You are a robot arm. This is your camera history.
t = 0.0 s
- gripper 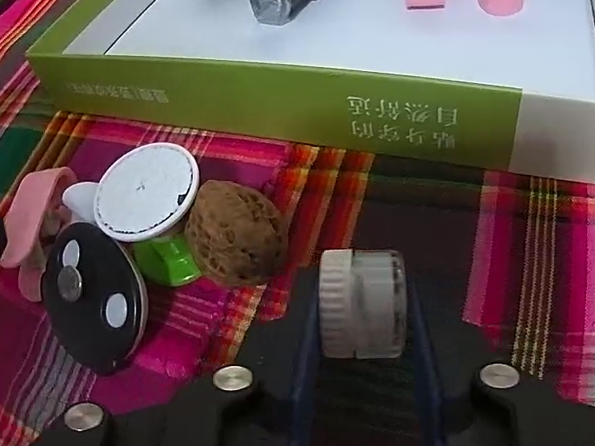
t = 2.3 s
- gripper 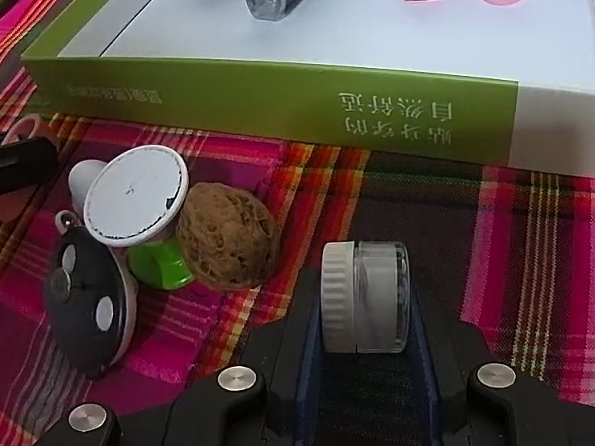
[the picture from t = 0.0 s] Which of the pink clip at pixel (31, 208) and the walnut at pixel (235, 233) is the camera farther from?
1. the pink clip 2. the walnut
1
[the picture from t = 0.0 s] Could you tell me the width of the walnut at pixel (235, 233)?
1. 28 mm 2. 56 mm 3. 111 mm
1
